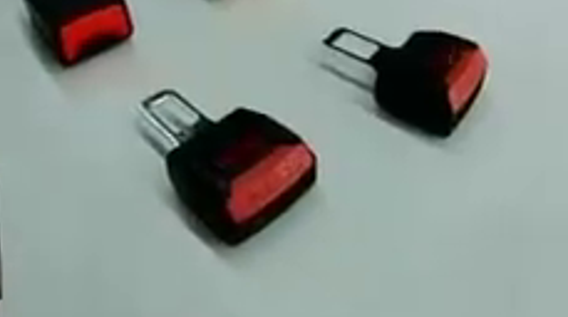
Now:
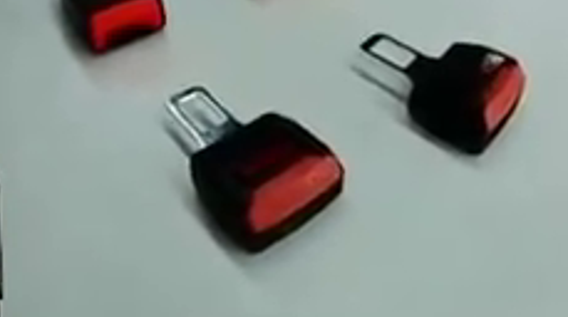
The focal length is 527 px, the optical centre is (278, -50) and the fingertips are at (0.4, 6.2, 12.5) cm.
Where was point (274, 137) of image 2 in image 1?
[246, 130]
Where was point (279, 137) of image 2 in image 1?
[251, 130]
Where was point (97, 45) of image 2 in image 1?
[68, 57]
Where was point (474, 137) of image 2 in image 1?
[441, 120]
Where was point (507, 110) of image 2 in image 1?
[471, 92]
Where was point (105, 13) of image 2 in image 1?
[73, 25]
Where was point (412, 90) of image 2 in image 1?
[377, 79]
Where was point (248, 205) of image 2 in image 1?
[226, 197]
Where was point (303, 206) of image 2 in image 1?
[279, 196]
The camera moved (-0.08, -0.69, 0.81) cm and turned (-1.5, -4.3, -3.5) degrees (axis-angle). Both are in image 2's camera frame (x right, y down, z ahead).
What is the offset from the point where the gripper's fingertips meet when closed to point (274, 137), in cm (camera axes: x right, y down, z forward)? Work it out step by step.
Same point in image 1: (246, 130)
Lens distortion: small
With the camera's turn undone = (246, 130) rotated by (1.5, 4.3, 3.5) degrees = (275, 113)
Shift in y = 113 − 137 = -24 px
Pixels from centre = 113 − (-50) = 163 px
Depth = (focal length × move down − pixels from centre × move ahead) / shift = (527 × (-0.69) − 163 × 0.81) / (-24) = (-363.63 − 132.03) / (-24) = -495.66 / (-24) = 20.7 cm
Right of the camera ≈ -0.2 cm
Down from the camera ≈ 7.7 cm
From the fingertips = (right, down, depth) − fingertips = (-0.2, 7.7, 20.7) − (0.4, 6.2, 12.5) = (-0.6, 1.5, 8.2) cm
Would closing now pinch that exact spot? no
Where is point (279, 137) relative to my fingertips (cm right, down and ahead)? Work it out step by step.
Same point in image 1: (251, 130)
Lens distortion: small
With the camera's turn undone = (251, 130) rotated by (1.5, 4.3, 3.5) degrees = (280, 114)
Shift in y = 114 − 137 = -23 px
Pixels from centre = 114 − (-50) = 164 px
Depth = (focal length × move down − pixels from centre × move ahead) / shift = (527 × (-0.69) − 164 × 0.81) / (-23) = (-363.63 − 132.84) / (-23) = -496.47 / (-23) = 21.6 cm
Right of the camera ≈ 0.0 cm
Down from the camera ≈ 8.0 cm
From the fingertips = (right, down, depth) − fingertips = (0.0, 8.0, 21.6) − (0.4, 6.2, 12.5) = (-0.4, 1.8, 9.1) cm
Would closing now pinch that exact spot? no
